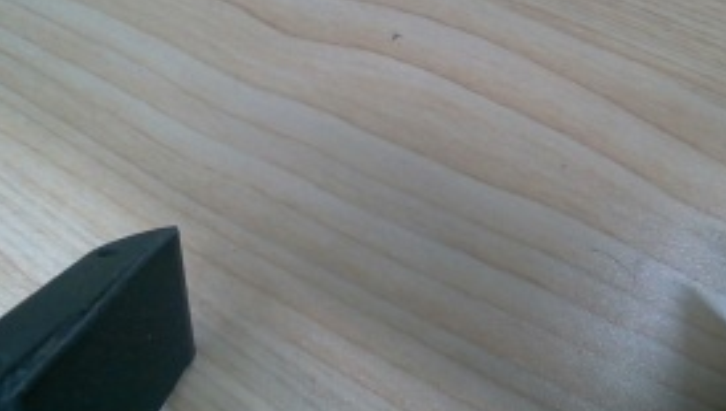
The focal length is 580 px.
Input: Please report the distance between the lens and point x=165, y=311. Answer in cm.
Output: 8.0 centimetres.
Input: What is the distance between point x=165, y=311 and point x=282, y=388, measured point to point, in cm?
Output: 2.7 centimetres.
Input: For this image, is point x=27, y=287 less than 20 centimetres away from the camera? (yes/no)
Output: Yes.
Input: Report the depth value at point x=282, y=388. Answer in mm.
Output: 97 millimetres.
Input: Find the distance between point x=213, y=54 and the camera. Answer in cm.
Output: 13.1 centimetres.
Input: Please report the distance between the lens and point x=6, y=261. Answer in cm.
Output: 11.2 centimetres.
